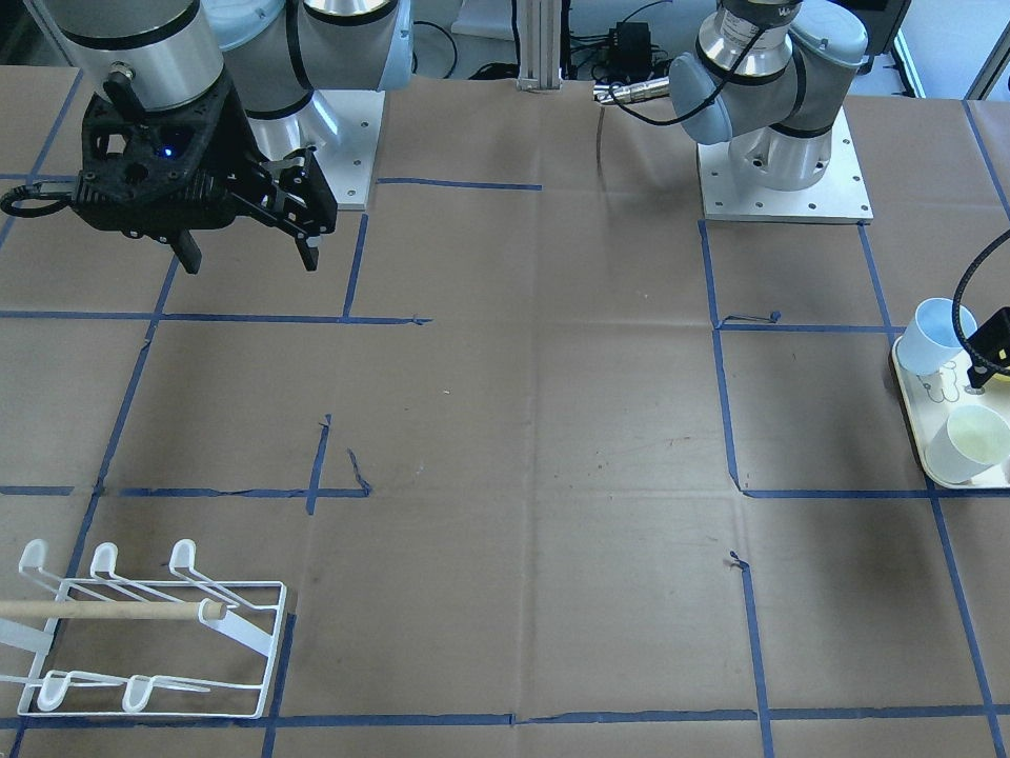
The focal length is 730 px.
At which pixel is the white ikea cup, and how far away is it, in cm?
(973, 439), 84.9 cm
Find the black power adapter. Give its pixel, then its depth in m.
(634, 50), 2.269 m
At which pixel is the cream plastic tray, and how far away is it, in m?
(930, 399), 0.943 m
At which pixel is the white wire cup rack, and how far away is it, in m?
(109, 644), 0.747 m
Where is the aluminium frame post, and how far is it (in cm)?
(540, 20), 109.1 cm
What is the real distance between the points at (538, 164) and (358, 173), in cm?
26.6
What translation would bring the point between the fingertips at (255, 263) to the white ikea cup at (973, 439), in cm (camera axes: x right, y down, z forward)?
71.5, 16.1, 25.6
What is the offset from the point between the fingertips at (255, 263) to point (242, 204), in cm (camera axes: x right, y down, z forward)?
2.7, -2.9, -7.8
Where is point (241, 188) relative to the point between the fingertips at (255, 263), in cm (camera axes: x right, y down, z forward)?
2.6, -3.9, -7.9
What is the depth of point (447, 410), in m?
0.903
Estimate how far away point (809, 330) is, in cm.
98.6
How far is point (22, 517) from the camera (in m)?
0.810
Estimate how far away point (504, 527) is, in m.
0.829
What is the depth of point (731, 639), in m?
0.779
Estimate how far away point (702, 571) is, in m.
0.818
